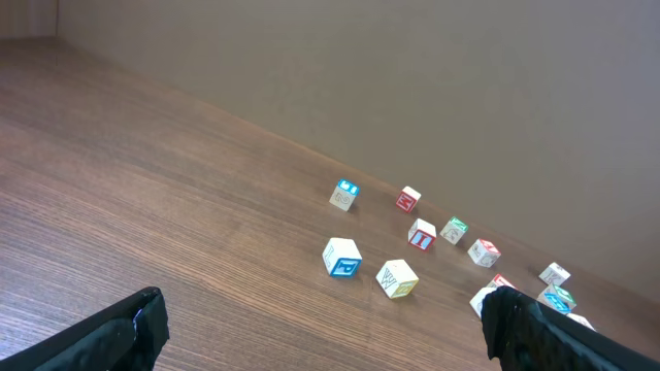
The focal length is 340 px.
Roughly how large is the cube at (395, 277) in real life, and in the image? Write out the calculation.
True size ≈ 4.4 cm
Edges: (385, 264), (408, 293)
Size in the image = √((408 - 385)² + (293 - 264)²) = 37 px
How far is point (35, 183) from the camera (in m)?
0.309
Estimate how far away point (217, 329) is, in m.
0.264
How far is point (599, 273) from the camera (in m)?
0.681
